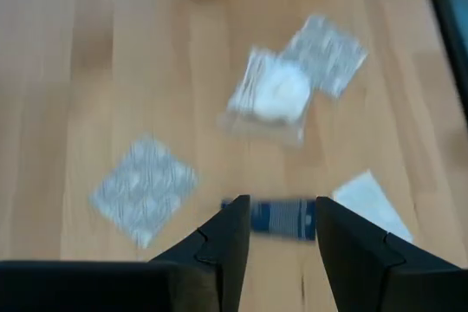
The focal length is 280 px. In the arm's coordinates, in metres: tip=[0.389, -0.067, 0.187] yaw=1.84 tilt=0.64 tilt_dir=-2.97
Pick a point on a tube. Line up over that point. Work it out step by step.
Tube: at (280, 217)
Spot straight below the gripper: (254, 229)
Gap right in the picture ~ 0.026 m
Gap up in the picture ~ 0.012 m
Picture right, in the arm's axes = (cos(yaw), sin(yaw)) = (cos(1.84), sin(1.84)) = (-0.266, 0.964)
Picture up, in the arm's axes = (-sin(yaw), cos(yaw)) = (-0.964, -0.266)
Move = gap right * picture right + gap up * picture up = 0.026 * (-0.266, 0.964) + 0.012 * (-0.964, -0.266) = (-0.018, 0.022) m
Target = tip + move = (0.389, -0.067) + (-0.018, 0.022) = (0.371, -0.045) m
Length of the move = sqrt((-0.018)**2 + 0.022**2) = 0.028 m
Lined up to begin with (within 0.02 m)? 0.028 >= 0.02, so no
